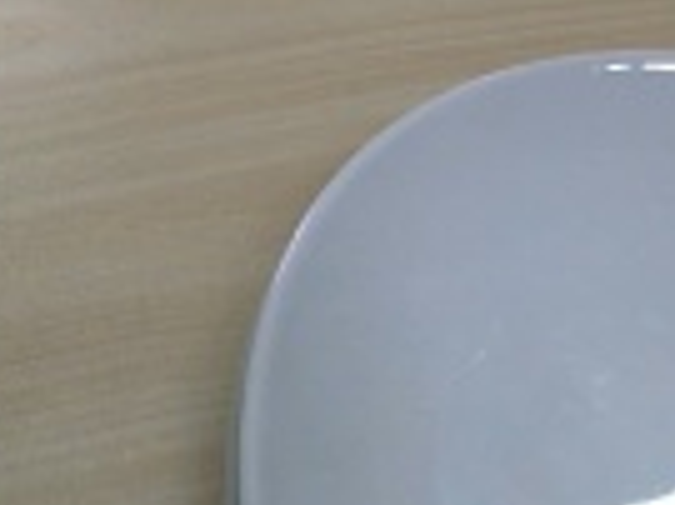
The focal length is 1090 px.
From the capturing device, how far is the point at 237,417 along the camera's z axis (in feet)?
0.51

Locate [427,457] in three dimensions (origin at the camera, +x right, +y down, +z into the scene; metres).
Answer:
(0.014, 0.032, 0.175)

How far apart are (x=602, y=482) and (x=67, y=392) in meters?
0.09

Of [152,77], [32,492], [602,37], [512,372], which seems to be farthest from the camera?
[602,37]

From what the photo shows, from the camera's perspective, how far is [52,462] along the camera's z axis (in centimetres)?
16.6

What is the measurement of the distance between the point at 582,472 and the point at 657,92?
0.08m

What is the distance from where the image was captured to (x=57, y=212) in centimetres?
19.6

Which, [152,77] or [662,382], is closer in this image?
[662,382]

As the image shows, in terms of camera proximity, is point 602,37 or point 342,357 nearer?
point 342,357

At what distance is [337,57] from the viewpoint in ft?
0.79

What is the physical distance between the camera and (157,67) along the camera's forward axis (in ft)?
0.74

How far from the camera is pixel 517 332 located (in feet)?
0.64

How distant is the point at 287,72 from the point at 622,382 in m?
0.10

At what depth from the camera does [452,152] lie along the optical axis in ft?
0.66

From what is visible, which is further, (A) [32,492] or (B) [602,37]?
(B) [602,37]

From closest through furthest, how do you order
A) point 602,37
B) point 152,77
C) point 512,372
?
point 512,372 < point 152,77 < point 602,37

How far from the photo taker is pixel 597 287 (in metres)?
0.21

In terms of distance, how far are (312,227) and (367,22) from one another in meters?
0.09

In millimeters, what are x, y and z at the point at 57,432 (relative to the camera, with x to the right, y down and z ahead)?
(-44, 28, 169)

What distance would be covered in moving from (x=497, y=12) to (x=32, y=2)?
111 mm

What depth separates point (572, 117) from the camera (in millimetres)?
216

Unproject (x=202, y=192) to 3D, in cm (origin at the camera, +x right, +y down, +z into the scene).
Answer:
(-2.6, -1.2, 20.7)

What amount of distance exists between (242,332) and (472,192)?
0.05m
